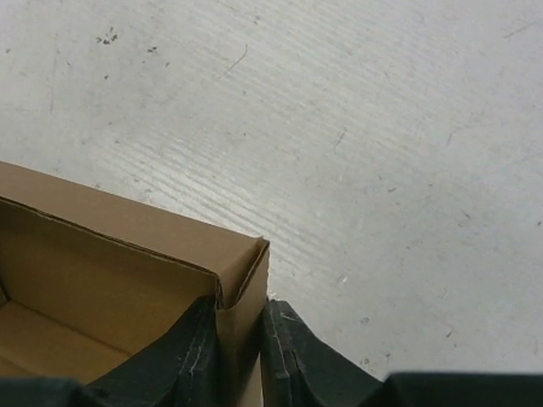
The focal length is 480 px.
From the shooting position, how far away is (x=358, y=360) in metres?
0.21

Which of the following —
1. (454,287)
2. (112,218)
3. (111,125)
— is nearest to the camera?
(112,218)

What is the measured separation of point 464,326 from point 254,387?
121 mm

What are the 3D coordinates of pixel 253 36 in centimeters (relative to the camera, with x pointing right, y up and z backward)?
(-1.0, 8.8, -25.6)

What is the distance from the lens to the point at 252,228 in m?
0.23

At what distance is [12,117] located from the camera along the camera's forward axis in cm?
24.5

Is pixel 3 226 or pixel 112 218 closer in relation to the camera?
pixel 112 218

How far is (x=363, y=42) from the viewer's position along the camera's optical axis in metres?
0.25

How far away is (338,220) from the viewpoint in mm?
231

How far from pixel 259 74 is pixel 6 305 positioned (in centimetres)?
16.5

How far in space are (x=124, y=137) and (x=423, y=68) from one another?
0.516 feet

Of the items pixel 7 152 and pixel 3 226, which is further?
pixel 7 152

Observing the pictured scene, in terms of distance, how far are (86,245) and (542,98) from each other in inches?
8.94

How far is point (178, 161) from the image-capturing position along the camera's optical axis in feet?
0.78

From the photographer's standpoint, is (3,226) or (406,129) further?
(406,129)

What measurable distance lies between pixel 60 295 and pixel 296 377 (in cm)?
13.4

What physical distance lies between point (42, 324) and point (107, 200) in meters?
0.10

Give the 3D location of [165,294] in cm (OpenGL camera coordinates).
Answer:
(-3.5, -3.0, -15.3)

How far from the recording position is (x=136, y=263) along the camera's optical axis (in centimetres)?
15.1

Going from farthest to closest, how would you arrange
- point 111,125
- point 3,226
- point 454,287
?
point 111,125, point 454,287, point 3,226

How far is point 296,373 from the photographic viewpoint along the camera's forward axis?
8.1 centimetres

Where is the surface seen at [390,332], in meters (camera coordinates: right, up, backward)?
(0.055, -0.060, -0.218)

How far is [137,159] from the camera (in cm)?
23.9
